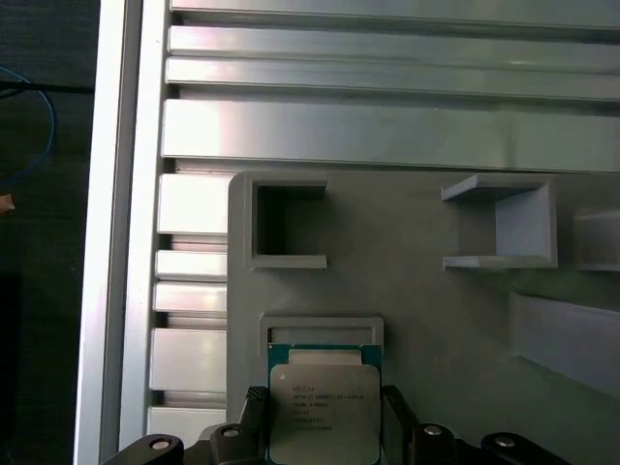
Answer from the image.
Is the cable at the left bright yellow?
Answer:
No, the looping cable at the left is blue, with a dark one near it.
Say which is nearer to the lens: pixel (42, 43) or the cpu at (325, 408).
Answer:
The cpu at (325, 408).
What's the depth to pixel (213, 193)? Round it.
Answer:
8 in.
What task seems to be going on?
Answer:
A gripper seems to be picking up or placing a computer processor at a grey fixture.
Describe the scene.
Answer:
A black gripper holds a chip with a metal lid and green edges over a grey plate with raised holders. The plate rests on a silvery, grooved metal surface. To the left is a dark area with a blue cable.
